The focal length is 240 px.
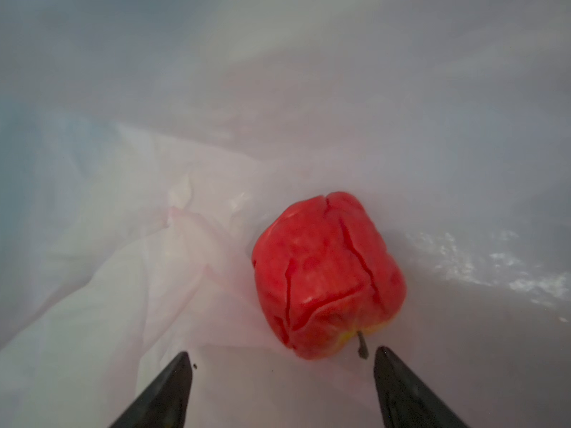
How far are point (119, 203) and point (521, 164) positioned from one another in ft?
1.111

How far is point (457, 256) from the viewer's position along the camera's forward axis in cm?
13.6

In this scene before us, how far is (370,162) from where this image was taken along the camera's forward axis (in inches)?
7.06

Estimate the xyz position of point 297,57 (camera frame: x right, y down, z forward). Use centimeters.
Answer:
(1.2, -15.4, 26.1)

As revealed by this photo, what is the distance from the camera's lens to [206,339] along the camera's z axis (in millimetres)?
162

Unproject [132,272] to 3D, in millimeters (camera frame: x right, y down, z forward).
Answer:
(-136, 49, 209)

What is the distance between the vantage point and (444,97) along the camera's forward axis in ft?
0.599

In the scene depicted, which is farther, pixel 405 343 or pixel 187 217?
pixel 187 217

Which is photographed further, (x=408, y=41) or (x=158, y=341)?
(x=408, y=41)

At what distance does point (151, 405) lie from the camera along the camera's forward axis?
0.064 m

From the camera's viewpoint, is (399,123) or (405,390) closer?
(405,390)

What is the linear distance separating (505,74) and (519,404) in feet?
0.624

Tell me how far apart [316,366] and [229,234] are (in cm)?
10.8

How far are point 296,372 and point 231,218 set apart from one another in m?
0.115

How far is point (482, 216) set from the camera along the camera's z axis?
14.0 cm

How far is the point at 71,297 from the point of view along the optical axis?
0.221 metres

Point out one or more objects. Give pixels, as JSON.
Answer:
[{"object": "red apple", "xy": [329, 273]}]

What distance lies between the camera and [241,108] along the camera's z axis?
0.256 m
